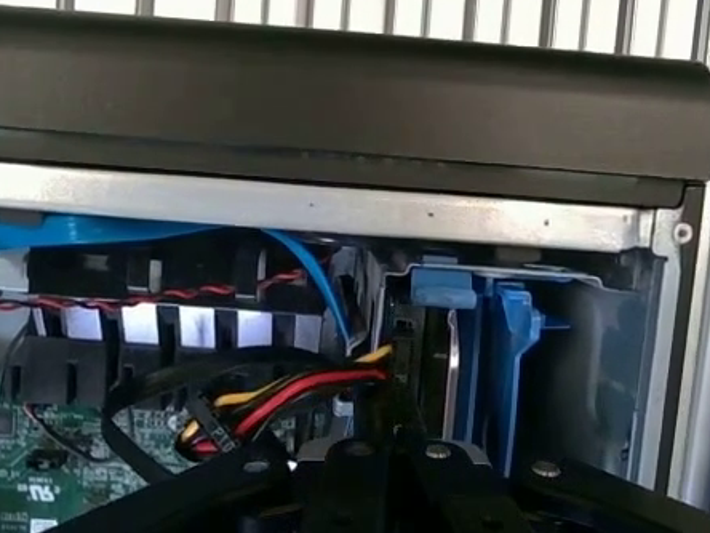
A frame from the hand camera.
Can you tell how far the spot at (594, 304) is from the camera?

7.8 inches.

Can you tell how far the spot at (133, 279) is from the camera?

8.3 inches.

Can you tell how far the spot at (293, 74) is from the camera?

5.7 inches.

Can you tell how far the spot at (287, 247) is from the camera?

8.0 inches.

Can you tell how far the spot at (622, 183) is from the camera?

6.0 inches.

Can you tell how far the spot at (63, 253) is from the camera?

8.5 inches.

